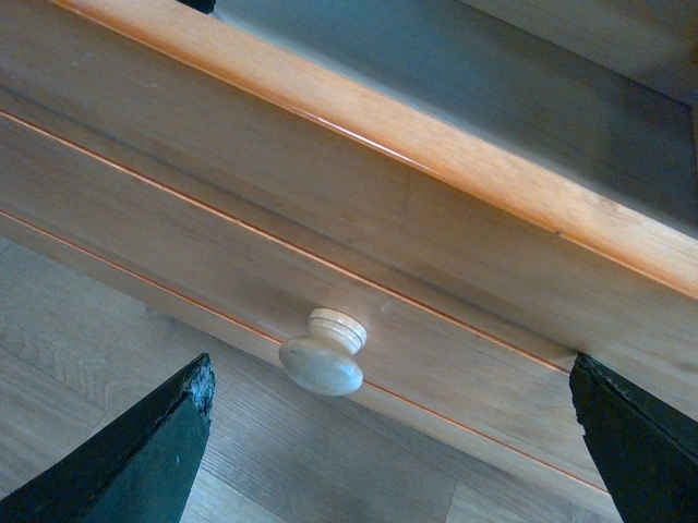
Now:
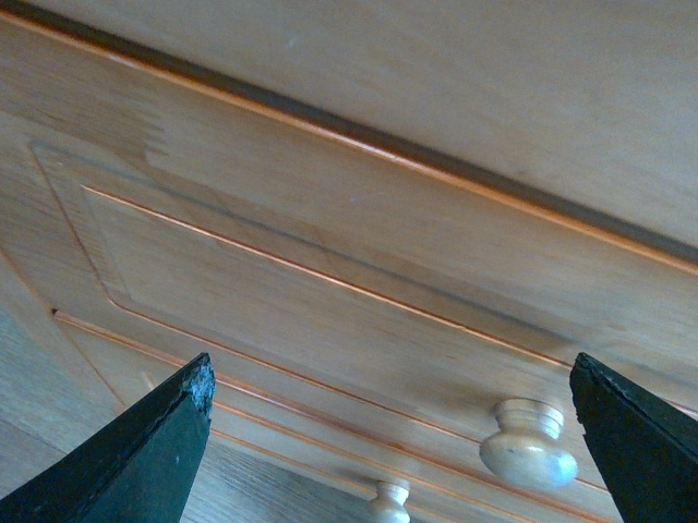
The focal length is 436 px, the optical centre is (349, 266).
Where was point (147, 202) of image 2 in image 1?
out of view
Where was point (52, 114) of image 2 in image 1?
out of view
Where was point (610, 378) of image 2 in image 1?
on the gripper
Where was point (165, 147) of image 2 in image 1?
out of view
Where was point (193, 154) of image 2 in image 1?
out of view
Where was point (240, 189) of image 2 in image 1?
out of view
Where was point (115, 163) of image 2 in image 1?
out of view
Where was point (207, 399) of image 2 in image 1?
on the gripper
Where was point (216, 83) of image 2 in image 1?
out of view
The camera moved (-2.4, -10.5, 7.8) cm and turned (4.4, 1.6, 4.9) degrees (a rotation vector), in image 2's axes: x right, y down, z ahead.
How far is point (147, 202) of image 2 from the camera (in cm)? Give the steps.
In image 1: out of view, so can't triangulate
Estimated depth ≈ 9.5 cm
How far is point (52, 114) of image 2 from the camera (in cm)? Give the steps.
In image 1: out of view, so can't triangulate
Estimated depth ≈ 8.0 cm
